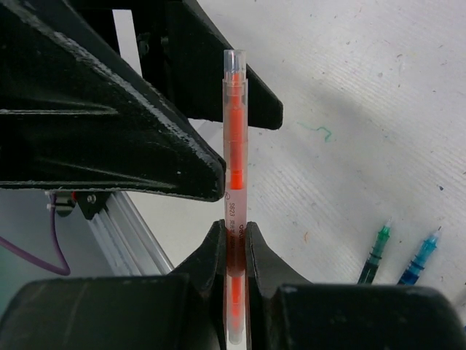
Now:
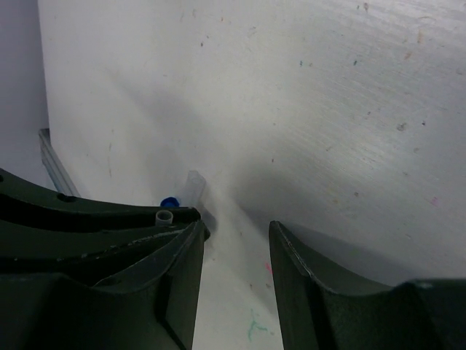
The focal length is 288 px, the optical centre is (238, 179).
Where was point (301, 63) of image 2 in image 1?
[311, 14]
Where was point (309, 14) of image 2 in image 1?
out of view
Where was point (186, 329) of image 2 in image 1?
on the gripper
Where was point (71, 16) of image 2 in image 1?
out of view
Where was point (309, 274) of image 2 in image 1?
on the gripper
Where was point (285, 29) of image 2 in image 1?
out of view
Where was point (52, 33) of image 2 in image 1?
out of view
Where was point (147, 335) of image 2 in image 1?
on the gripper
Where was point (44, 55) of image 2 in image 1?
out of view
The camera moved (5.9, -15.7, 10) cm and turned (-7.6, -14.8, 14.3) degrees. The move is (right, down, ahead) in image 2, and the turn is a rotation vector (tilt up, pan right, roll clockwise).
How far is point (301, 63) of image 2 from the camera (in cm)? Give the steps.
In image 1: (311, 14)
Lens distortion: small
Corrected for the turn = (311, 14) rotated by (7.6, 14.8, -14.3) degrees = (350, -86)
Disparity in y = -86 - 63 = -149 px
Pixels from centre = -86 - 179 = -265 px
Depth = (focal length · move down - pixels from centre · move ahead) / disparity = (288 · (-15.7) - (-265) · 10) / (-149) = (-4521.6 - (-2650)) / (-149) = -1871.6 / (-149) = 12.6 cm
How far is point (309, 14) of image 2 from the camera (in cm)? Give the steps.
In image 1: out of view, so can't triangulate
Depth ≈ 11.4 cm
